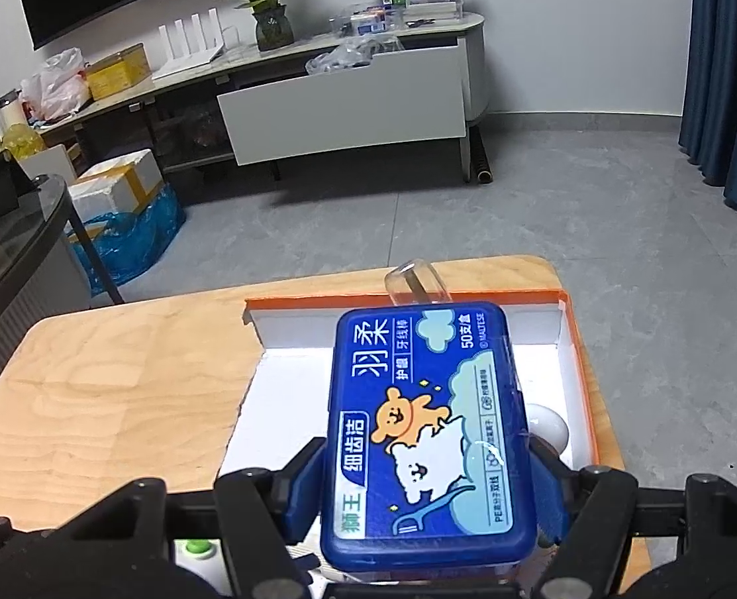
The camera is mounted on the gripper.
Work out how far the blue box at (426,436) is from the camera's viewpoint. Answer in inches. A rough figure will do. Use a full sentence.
The camera is separated from the blue box at (426,436) by 5in.

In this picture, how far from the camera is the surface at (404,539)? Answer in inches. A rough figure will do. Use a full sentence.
Measured from the camera, the surface at (404,539) is 4in away.

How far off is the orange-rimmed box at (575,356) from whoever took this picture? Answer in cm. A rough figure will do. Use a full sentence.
The orange-rimmed box at (575,356) is at a depth of 27cm.

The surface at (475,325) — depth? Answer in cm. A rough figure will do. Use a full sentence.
Looking through the camera, the surface at (475,325) is about 15cm away.

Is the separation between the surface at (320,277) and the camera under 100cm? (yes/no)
yes

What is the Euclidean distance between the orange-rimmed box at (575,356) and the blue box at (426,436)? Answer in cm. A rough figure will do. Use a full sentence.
Measured in 3D, the distance from the orange-rimmed box at (575,356) to the blue box at (426,436) is 18cm.

